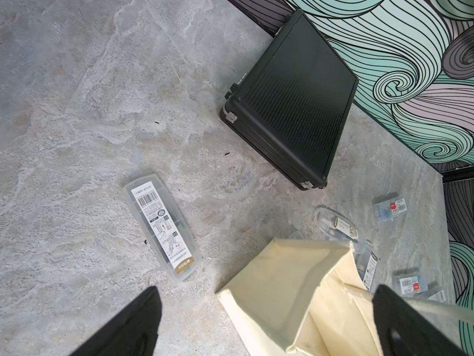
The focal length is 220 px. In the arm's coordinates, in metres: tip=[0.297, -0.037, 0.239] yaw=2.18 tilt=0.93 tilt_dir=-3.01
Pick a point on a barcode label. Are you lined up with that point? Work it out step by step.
Barcode label: pixel (150, 197)
Going straight down, the gripper lands at: (175, 263)
Gap right in the image ≈ -0.040 m
Gap up in the image ≈ 0.073 m
Image right, in the arm's axes = (cos(yaw), sin(yaw)) = (cos(2.18), sin(2.18)) = (-0.572, 0.820)
Image up, in the arm's axes = (-sin(yaw), cos(yaw)) = (-0.820, -0.572)
Move = gap right × image right + gap up × image up = -0.040 × (-0.572, 0.820) + 0.073 × (-0.820, -0.572) = (-0.037, -0.075) m
New position = tip + move = (0.297, -0.037) + (-0.037, -0.075) = (0.260, -0.112) m
Distance to move = √((-0.037)² + (-0.075)²) = 0.084 m
Lined up (within 0.02 m)? 0.084 ≥ 0.02, so no
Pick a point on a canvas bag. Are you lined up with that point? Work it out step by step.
Canvas bag: pixel (295, 301)
Going straight down, the gripper lands at: (175, 263)
Gap right in the image ≈ 0.098 m
Gap up in the image ≈ -0.031 m
Image right, in the arm's axes = (cos(yaw), sin(yaw)) = (cos(2.18), sin(2.18)) = (-0.572, 0.820)
Image up, in the arm's axes = (-sin(yaw), cos(yaw)) = (-0.820, -0.572)
Move = gap right × image right + gap up × image up = 0.098 × (-0.572, 0.820) + (-0.031) × (-0.820, -0.572) = (-0.031, 0.098) m
New position = tip + move = (0.297, -0.037) + (-0.031, 0.098) = (0.266, 0.061) m
Distance to move = √((-0.031)² + 0.098²) = 0.103 m
Lined up (within 0.02 m)? 0.103 ≥ 0.02, so no
